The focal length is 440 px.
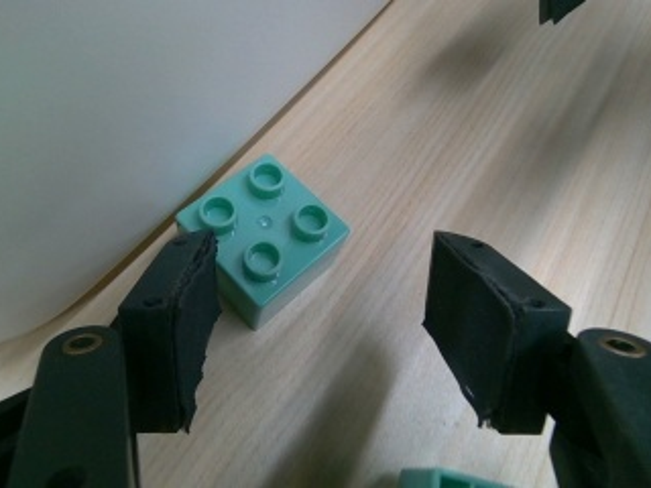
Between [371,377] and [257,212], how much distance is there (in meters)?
0.052

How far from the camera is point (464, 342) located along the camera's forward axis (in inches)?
3.33

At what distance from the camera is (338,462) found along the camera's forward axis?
10.5 cm

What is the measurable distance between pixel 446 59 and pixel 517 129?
1.56 inches

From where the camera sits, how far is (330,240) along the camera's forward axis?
3.86 inches

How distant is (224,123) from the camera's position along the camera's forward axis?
107mm

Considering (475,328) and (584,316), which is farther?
(584,316)

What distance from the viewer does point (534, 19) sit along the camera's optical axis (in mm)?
206

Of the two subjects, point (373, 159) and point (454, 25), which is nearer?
point (373, 159)

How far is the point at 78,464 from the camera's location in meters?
0.044

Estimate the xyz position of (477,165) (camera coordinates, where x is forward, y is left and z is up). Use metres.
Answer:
(0.157, -0.052, 0.027)

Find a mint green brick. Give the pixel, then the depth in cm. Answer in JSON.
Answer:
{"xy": [267, 238], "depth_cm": 9.0}

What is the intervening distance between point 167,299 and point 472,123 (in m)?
0.138

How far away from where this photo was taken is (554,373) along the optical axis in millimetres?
70

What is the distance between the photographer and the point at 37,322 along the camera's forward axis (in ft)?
0.303

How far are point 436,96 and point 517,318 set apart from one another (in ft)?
0.394

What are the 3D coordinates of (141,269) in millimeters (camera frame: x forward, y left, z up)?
(115, 50, -7)

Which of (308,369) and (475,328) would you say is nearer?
(475,328)
